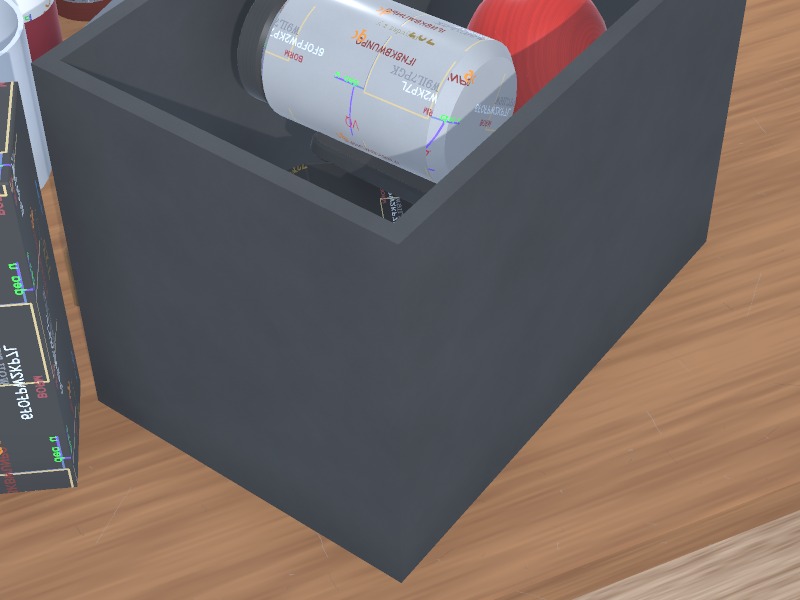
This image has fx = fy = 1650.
I'd like the distance from the camera to the jar at (379, 78). Measure in meters. -> 0.747
how far is it point (191, 38) to the jar at (379, 78)
Measure in meters. -> 0.106
Point (239, 114) or point (290, 257), which one's closer? -> point (290, 257)
Taking depth into account, what's the distance between point (233, 155) and point (65, 33), in meters? -> 0.482
Checking: how far is point (191, 38) from my camera right now, in meters? -> 0.795
Looking at this photo, what's the depth of point (65, 33), in meters? -> 1.115
What's the range from the camera to point (186, 176), in meters? -> 0.699
Has point (535, 169) got more than 2 metres of space between it and the camera? Reply YES or NO. -> NO.
